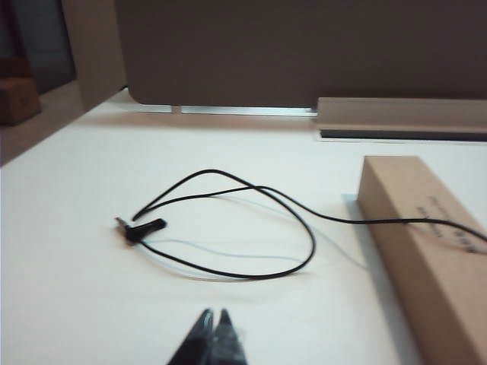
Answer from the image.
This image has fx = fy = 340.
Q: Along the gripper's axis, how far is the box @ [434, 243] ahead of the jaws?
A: Around 15.6 cm to go.
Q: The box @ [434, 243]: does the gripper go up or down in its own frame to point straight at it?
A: The gripper should go down.
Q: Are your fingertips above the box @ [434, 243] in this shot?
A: No.
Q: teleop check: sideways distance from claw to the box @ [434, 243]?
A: Roughly 15.5 cm right.
